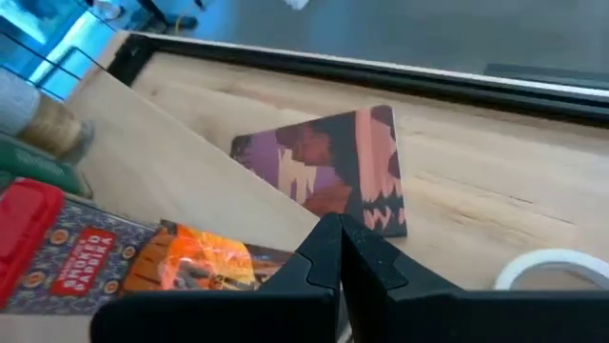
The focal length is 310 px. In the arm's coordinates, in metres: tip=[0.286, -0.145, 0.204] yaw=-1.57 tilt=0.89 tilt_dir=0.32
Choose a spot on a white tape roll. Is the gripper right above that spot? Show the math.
White tape roll: pixel (572, 261)
Where the gripper would land: (403, 291)
Error right in the image ≈ 0.135 m
Error up in the image ≈ 0.017 m
Image right, in the arm's axes = (cos(yaw), sin(yaw)) = (cos(-1.57), sin(-1.57)) = (0.001, -1.000)
Image up, in the arm's axes = (-sin(yaw), cos(yaw)) = (1.000, 0.001)
Move = error right × image right + error up × image up = 0.135 × (0.001, -1.000) + 0.017 × (1.000, 0.001) = (0.017, -0.135) m
Goal = tip + move = (0.286, -0.145) + (0.017, -0.135) = (0.303, -0.280) m
Distance to move = √(0.017² + (-0.135)²) = 0.136 m
Lined up (within 0.02 m)? 0.136 ≥ 0.02, so no
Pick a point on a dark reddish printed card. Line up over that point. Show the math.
Dark reddish printed card: pixel (326, 158)
Where the gripper would land: (403, 291)
Error right in the image ≈ -0.069 m
Error up in the image ≈ 0.153 m
Image right, in the arm's axes = (cos(yaw), sin(yaw)) = (cos(-1.57), sin(-1.57)) = (0.001, -1.000)
Image up, in the arm's axes = (-sin(yaw), cos(yaw)) = (1.000, 0.001)
Move = error right × image right + error up × image up = -0.069 × (0.001, -1.000) + 0.153 × (1.000, 0.001) = (0.153, 0.069) m
Goal = tip + move = (0.286, -0.145) + (0.153, 0.069) = (0.439, -0.076) m
Distance to move = √(0.153² + 0.069²) = 0.168 m
Lined up before the move (within 0.02 m)? 0.168 ≥ 0.02, so no
